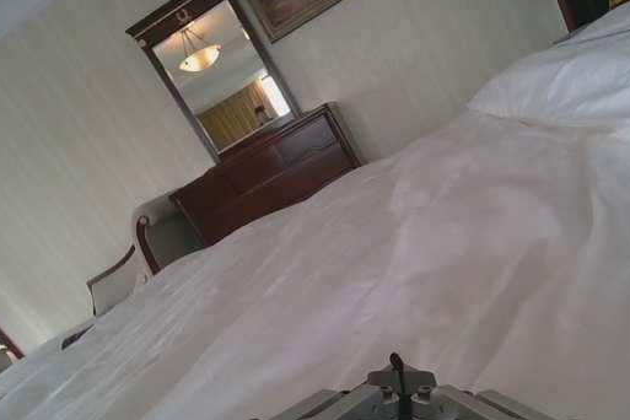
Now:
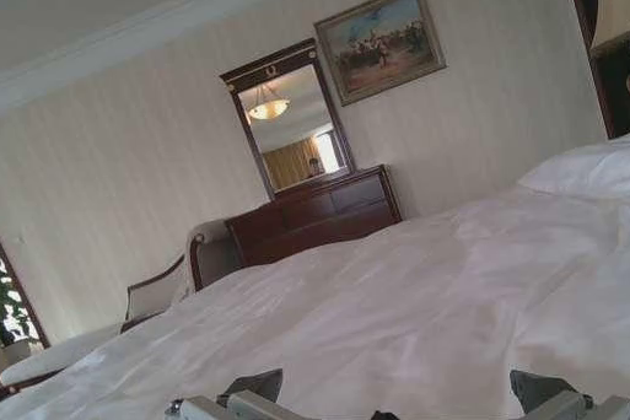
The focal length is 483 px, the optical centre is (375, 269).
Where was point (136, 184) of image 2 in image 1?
[67, 171]
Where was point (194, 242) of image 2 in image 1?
[139, 225]
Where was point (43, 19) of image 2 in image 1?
out of view
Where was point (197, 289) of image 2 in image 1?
[152, 276]
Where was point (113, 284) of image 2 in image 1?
[72, 281]
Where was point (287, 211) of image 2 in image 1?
[234, 174]
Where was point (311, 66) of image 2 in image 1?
[227, 2]
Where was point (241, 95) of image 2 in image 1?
[157, 49]
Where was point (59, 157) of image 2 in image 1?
out of view
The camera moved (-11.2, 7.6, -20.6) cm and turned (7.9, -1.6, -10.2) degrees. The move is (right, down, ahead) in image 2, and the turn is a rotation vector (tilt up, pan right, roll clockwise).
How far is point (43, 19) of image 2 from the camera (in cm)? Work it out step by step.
Same point in image 1: out of view, so can't triangulate
Depth ~ 309.4 cm
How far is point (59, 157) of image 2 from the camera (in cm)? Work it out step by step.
Same point in image 1: out of view, so can't triangulate
Depth ~ 380.7 cm
